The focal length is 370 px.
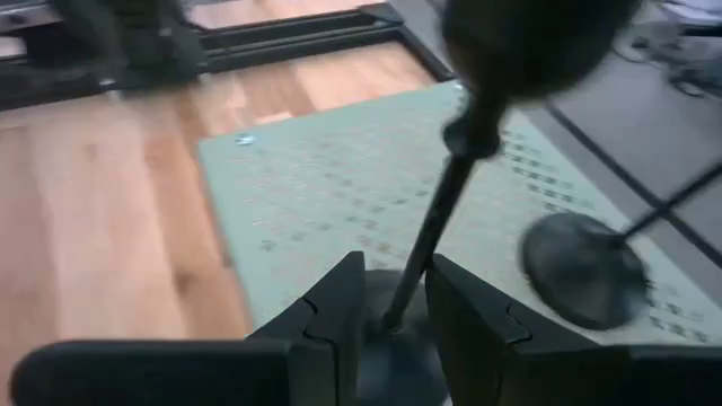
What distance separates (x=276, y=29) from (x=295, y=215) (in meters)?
0.45

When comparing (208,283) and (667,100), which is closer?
(208,283)

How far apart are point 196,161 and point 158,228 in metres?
0.09

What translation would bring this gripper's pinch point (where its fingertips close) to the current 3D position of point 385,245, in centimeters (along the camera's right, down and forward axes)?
(0.2, 0.3, 9.0)

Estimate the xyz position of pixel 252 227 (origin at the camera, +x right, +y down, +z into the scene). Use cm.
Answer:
(-5.9, 1.1, 19.5)

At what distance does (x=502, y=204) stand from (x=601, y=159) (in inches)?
78.62

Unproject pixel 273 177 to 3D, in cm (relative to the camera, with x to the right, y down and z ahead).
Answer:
(-5.2, -1.7, 21.6)

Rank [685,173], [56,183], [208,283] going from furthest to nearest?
[685,173] > [56,183] > [208,283]

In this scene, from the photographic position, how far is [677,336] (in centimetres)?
18.9

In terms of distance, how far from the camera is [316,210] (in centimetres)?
20.7

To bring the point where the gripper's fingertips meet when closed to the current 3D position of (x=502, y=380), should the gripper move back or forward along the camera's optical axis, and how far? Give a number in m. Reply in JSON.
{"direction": "back", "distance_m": 0.050}

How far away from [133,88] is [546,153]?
0.47 m

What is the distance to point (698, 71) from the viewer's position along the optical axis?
2.53 m

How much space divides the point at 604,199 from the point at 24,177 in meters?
0.52

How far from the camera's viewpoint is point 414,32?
596 mm

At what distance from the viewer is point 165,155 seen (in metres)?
0.41

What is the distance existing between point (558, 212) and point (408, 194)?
9.3cm

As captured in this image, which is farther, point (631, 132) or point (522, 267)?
point (631, 132)

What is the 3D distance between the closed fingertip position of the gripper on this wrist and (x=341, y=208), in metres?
0.10

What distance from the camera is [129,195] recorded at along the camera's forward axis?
37.4 cm

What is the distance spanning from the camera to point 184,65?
47.1cm

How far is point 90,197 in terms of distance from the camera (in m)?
0.37

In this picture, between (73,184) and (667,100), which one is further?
(667,100)

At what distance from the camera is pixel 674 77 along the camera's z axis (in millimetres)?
2442

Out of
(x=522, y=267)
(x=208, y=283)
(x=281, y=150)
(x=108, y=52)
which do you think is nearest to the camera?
(x=522, y=267)

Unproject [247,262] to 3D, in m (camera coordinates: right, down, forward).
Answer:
(-0.057, 0.028, 0.184)

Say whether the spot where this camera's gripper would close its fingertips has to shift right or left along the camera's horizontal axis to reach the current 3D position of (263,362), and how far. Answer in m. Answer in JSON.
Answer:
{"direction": "left", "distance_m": 0.020}
